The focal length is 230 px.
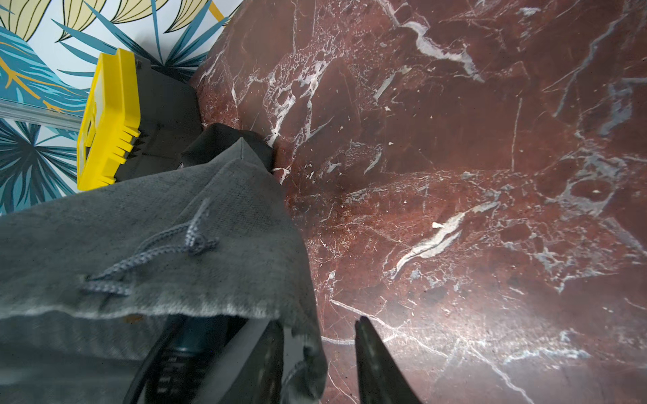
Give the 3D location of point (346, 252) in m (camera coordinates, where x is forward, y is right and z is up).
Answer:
(0.304, 0.038, -0.067)

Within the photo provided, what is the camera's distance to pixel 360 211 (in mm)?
293

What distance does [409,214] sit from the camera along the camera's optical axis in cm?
25.7

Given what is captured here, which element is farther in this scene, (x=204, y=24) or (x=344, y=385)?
(x=204, y=24)

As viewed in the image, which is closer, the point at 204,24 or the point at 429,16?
the point at 429,16

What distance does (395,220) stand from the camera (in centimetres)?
26.6

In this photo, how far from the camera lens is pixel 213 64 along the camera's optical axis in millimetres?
539

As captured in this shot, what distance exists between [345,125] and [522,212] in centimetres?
20.9

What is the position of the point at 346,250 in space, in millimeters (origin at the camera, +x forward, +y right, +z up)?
(304, 39, -65)

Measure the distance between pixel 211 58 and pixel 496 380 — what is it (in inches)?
28.17

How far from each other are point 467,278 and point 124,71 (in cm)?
65.3

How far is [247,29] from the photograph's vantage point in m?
0.457

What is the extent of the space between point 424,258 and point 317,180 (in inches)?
6.71

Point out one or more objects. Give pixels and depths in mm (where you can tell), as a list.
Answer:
- yellow toolbox [108,118]: 425 mm
- dark teal hair dryer [191,340]

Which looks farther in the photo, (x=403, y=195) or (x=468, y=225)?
(x=403, y=195)

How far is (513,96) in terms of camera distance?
0.205m

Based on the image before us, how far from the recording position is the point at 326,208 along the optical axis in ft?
1.068

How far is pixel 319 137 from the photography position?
337 millimetres
